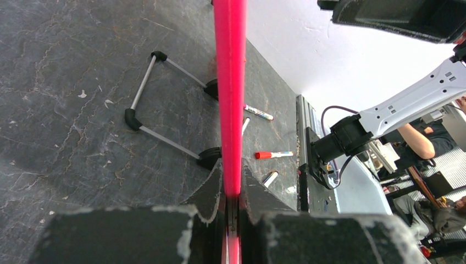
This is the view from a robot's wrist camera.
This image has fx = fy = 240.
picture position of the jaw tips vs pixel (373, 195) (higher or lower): higher
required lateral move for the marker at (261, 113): right
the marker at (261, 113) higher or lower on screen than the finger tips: higher
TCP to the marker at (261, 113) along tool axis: 27.9 cm
